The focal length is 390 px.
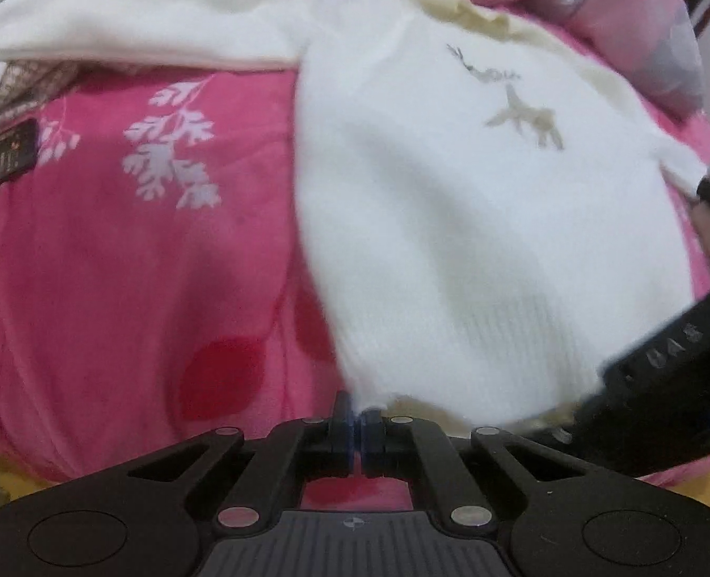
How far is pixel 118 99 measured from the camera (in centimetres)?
25.1

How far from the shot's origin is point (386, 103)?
27.5cm

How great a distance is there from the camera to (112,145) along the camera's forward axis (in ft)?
0.739

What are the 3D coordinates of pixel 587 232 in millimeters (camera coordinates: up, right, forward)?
(46, 180, 264)

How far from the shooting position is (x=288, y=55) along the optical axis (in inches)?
11.43

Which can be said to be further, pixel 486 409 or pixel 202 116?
pixel 202 116

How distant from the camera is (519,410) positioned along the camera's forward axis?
148mm

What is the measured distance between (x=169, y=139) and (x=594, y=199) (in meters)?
0.338

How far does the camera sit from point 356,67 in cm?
29.0

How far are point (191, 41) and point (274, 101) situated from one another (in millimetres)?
112

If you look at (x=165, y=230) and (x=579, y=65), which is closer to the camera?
(x=165, y=230)

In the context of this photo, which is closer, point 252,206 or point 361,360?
point 361,360

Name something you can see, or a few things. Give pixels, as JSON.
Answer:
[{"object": "pink blanket", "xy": [90, 258]}, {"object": "dark card", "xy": [1, 161]}]

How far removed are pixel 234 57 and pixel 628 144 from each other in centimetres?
42.9

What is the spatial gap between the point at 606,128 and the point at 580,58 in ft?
0.577

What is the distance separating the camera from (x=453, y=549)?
0.170 ft

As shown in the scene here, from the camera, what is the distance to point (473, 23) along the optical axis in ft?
1.361

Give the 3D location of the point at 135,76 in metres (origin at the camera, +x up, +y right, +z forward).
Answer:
(0.190, -0.193, 0.266)
